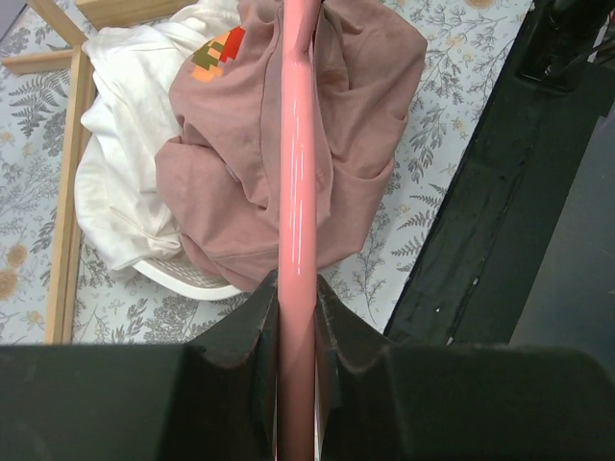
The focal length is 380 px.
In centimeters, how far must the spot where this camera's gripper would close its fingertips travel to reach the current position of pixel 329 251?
20.4

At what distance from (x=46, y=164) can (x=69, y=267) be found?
6.56 inches

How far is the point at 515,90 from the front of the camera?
464mm

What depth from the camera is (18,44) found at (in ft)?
1.914

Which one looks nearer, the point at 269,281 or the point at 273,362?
the point at 273,362

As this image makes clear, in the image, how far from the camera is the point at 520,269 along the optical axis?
0.415 meters

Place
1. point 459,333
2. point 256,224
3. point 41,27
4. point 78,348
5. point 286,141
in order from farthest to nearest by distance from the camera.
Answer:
point 41,27, point 459,333, point 256,224, point 286,141, point 78,348

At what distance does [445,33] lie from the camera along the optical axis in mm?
494

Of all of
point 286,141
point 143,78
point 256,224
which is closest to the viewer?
point 286,141

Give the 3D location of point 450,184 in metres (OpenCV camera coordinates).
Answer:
(0.179, -0.058, 0.447)

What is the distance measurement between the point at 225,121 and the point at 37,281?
1.140ft

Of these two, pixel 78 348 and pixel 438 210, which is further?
pixel 438 210

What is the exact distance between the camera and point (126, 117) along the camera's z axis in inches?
14.47

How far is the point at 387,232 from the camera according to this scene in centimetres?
44.2

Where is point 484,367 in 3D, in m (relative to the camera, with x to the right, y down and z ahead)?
(0.016, 0.012, 0.032)

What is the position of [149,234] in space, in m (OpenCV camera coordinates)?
(-0.164, 0.001, 0.409)

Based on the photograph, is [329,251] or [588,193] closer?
[329,251]

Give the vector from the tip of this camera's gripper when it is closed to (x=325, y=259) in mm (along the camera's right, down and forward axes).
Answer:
(25, 6, 203)

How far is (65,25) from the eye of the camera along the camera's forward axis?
1.580 feet

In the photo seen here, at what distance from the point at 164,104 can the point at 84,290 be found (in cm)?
26.3

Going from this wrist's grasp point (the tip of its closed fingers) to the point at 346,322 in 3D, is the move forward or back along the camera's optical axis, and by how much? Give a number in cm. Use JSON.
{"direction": "back", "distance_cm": 5.8}

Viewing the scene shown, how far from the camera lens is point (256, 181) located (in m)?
0.329

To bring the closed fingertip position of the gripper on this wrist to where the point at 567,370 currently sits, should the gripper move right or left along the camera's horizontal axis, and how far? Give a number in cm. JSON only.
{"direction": "right", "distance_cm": 2.5}

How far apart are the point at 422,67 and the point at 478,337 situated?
0.946 ft

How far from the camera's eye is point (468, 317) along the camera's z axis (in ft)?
1.346

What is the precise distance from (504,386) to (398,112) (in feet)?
1.196

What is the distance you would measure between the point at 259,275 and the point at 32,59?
502mm
